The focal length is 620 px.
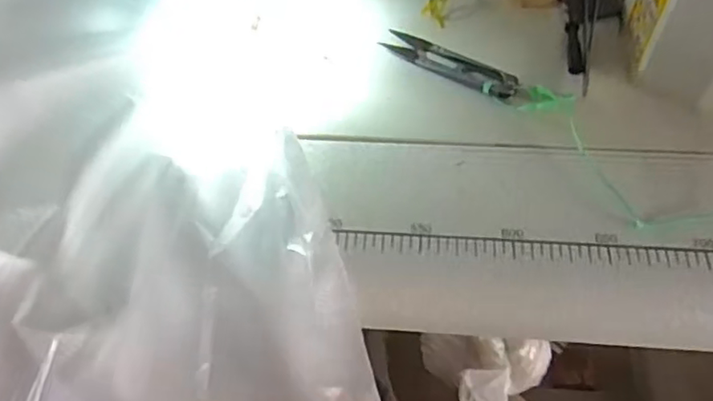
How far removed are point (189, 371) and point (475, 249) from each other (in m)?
0.16

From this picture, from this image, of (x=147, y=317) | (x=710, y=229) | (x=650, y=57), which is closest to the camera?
(x=147, y=317)

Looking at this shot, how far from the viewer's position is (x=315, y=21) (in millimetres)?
436

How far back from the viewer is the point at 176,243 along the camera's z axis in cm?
32.8

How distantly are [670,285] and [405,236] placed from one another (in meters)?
0.14

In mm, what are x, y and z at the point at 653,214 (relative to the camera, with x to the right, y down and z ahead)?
(163, 8, 342)

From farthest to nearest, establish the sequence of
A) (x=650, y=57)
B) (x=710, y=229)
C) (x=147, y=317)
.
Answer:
1. (x=650, y=57)
2. (x=710, y=229)
3. (x=147, y=317)

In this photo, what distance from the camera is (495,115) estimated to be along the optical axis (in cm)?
39.0

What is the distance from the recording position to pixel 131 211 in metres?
0.33

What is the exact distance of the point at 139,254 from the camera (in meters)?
0.32

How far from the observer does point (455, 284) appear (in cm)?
33.4

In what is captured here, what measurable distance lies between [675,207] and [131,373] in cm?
29.7

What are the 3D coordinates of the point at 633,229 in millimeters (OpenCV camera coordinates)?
(149, 16, 336)

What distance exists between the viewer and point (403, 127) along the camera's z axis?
392 millimetres

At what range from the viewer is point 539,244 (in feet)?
1.10

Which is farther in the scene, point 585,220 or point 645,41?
point 645,41

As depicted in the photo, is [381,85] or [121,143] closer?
[121,143]

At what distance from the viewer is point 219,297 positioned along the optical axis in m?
0.32

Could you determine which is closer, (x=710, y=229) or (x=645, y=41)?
(x=710, y=229)

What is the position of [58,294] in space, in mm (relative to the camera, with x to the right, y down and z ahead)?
(-140, 44, 293)

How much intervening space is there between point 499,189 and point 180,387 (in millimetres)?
202

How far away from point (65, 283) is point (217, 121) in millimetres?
130

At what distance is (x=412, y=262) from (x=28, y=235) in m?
0.19
